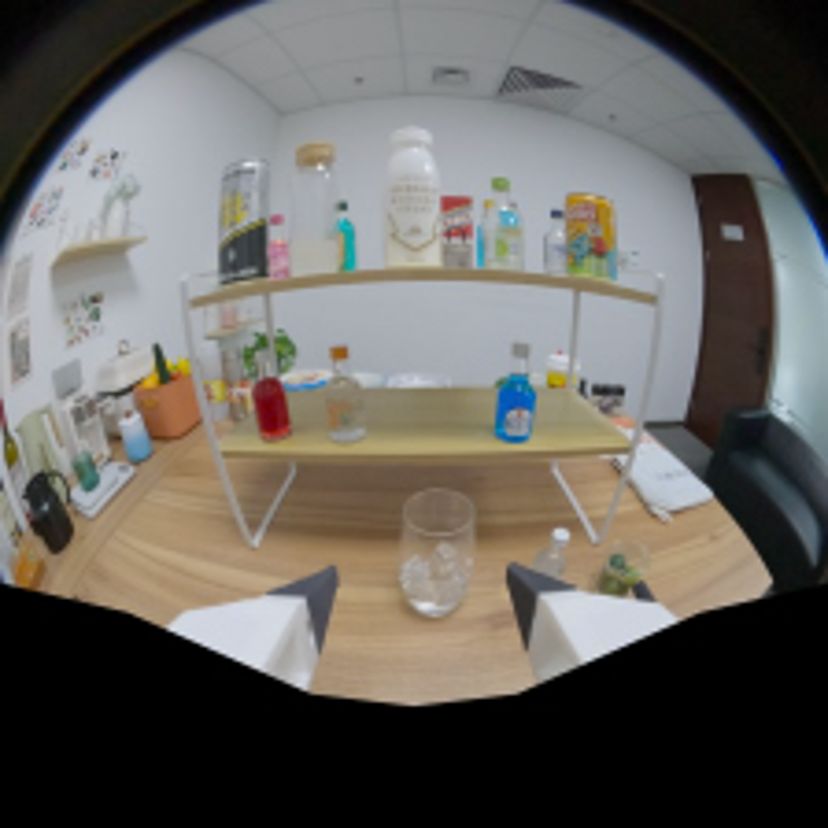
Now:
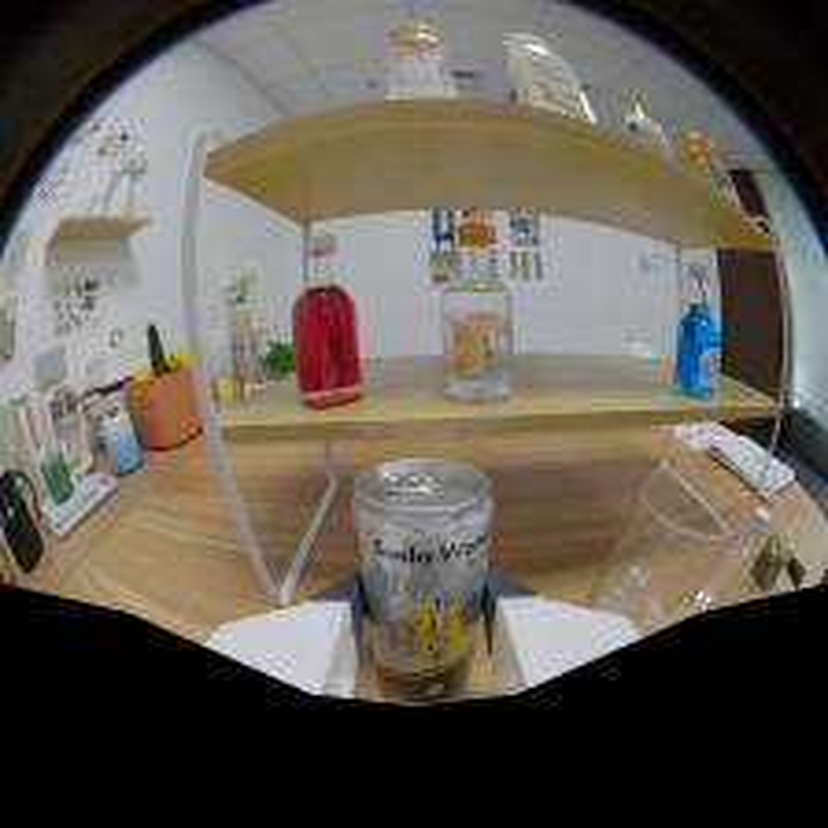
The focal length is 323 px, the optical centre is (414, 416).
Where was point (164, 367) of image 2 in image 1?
[168, 376]
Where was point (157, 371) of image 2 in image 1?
[162, 380]
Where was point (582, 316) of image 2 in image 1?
[554, 308]
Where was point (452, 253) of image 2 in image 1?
hidden
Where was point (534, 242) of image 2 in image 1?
hidden
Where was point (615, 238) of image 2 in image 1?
hidden
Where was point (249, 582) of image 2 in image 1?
[236, 535]
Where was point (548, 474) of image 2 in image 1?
[448, 470]
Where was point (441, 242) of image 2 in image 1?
hidden
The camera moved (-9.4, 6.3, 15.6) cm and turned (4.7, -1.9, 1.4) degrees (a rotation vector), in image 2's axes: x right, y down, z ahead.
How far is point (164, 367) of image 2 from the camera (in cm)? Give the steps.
Match in image 1: (168, 376)
Lens distortion: too large to triangulate
Estimated depth: about 48.0 cm
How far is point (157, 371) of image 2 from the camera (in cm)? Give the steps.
Match in image 1: (162, 380)
Lens distortion: too large to triangulate
Estimated depth: about 46.8 cm
